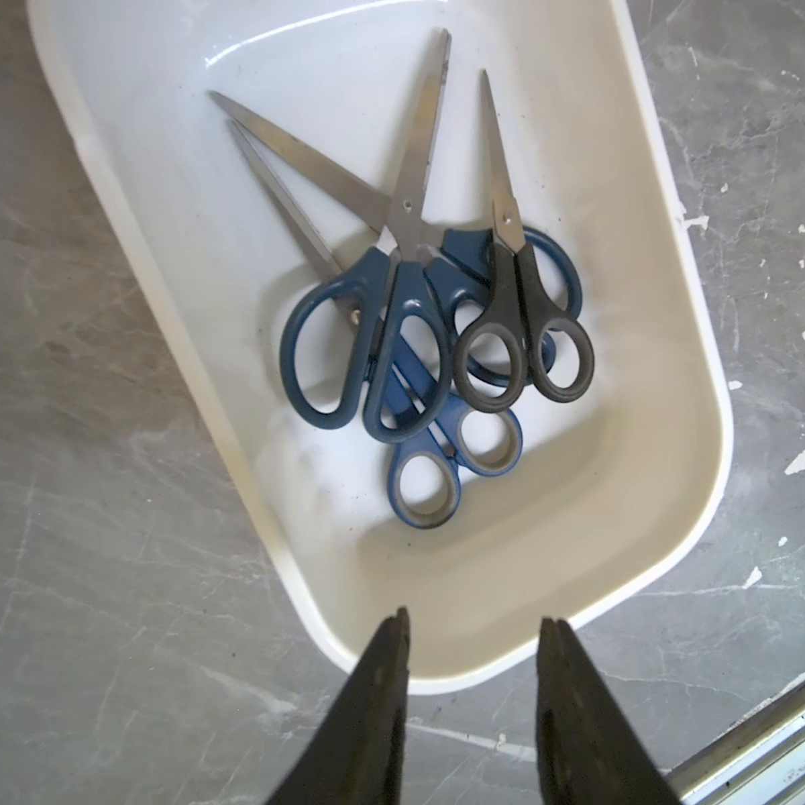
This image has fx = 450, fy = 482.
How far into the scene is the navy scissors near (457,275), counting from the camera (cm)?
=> I'd estimate 19.2 centimeters.
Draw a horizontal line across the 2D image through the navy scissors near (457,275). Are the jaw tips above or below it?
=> The jaw tips appear below the navy scissors near (457,275) in the 2D image.
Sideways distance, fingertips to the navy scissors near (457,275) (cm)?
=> About 0.4 centimeters to the left, I think.
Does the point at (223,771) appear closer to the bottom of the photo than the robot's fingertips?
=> Yes.
